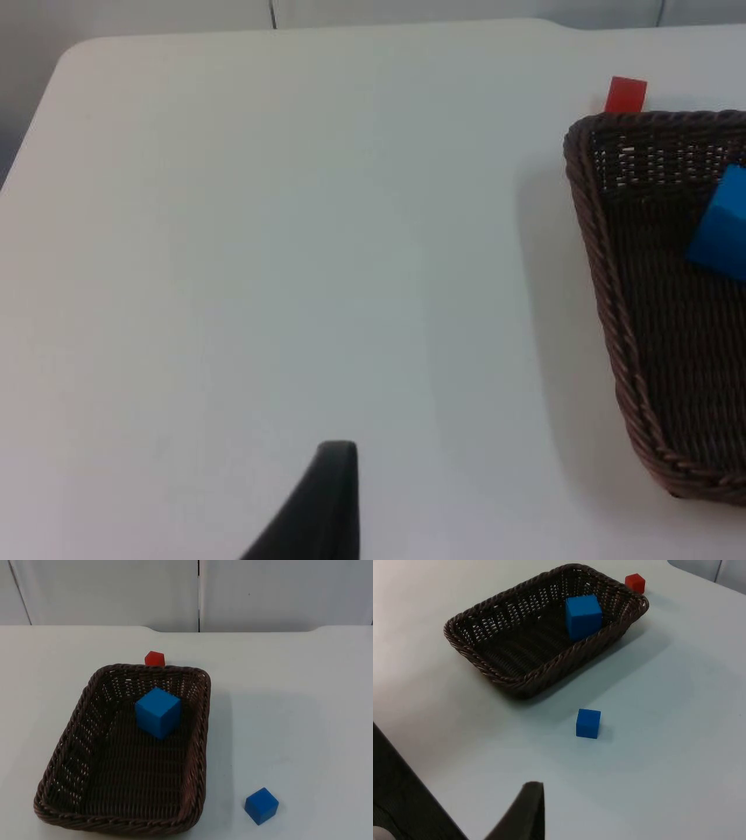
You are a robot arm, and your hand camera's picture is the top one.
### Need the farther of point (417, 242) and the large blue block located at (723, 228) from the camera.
Point (417, 242)

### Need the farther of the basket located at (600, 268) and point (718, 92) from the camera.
Point (718, 92)

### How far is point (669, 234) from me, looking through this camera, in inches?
20.6 in

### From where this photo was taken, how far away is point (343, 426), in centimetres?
44.1 cm

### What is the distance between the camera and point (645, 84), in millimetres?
604 mm

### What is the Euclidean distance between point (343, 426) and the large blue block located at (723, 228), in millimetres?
275 mm

